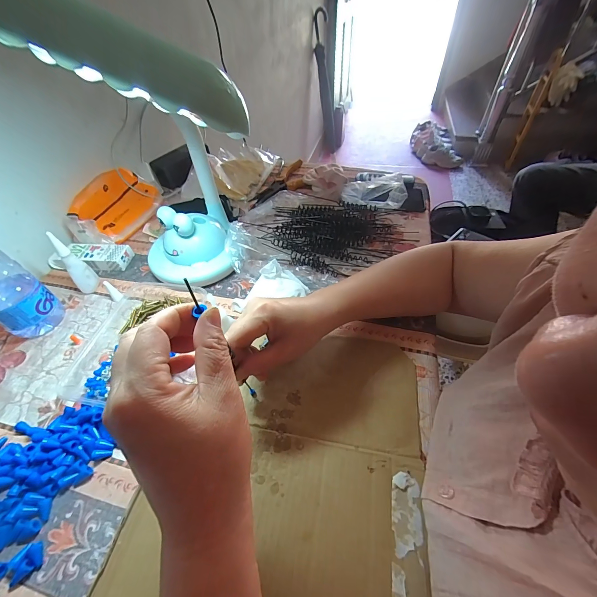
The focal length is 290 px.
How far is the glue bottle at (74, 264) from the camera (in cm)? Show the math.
Edges: (46, 232), (96, 290)
True size ≈ 10.7 cm
Apparent size = √((96 − 46)² + (290 − 232)²) = 77 px
Distance = focal length × true size / apparent size = 290 × 10.7 / 77 = 40.3 cm
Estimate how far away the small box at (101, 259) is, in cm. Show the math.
Edges: (71, 252), (134, 253)
True size ≈ 10.3 cm
Apparent size = √((134 − 71)² + (253 − 252)²) = 63 px
Distance = focal length × true size / apparent size = 290 × 10.3 / 63 = 47.4 cm
